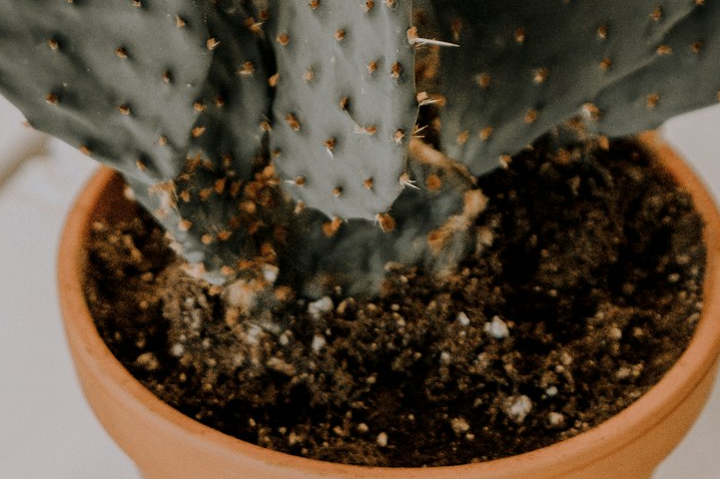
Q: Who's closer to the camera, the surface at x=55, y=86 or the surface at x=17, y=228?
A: surface at x=55, y=86
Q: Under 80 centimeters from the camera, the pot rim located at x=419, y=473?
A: Yes.
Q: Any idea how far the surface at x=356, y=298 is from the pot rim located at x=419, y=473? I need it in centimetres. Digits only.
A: 4.9
